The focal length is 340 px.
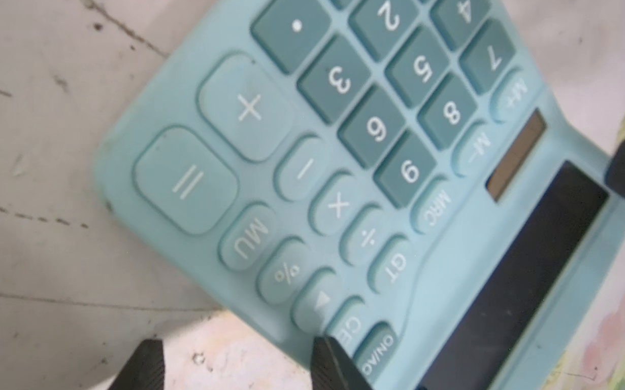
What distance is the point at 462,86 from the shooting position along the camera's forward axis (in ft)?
0.365

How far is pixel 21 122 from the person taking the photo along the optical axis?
0.063 meters

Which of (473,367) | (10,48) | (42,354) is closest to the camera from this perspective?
(10,48)

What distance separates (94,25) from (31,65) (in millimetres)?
16

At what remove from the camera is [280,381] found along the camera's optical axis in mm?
132

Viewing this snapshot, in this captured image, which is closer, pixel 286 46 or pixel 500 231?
pixel 286 46

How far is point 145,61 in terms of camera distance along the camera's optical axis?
75mm

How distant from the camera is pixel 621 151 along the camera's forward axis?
0.407 feet

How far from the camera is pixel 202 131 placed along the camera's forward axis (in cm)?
7.4

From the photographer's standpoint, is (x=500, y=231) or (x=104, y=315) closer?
(x=104, y=315)

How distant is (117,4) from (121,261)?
0.199 ft

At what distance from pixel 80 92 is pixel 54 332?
58 millimetres

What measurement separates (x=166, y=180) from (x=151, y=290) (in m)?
0.038

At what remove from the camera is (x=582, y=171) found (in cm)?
14.2

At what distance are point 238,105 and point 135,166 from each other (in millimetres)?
27

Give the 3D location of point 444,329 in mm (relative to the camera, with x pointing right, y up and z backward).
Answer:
(40, -40, -126)

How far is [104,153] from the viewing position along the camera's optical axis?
66mm

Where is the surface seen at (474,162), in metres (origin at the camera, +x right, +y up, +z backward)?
(0.049, 0.010, -0.121)

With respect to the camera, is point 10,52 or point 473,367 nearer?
point 10,52

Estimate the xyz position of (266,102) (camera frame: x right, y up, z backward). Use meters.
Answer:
(-0.011, 0.021, -0.080)

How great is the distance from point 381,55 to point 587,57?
0.160 metres

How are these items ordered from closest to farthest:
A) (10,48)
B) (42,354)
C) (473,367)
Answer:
1. (10,48)
2. (42,354)
3. (473,367)

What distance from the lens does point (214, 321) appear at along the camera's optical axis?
4.24 inches
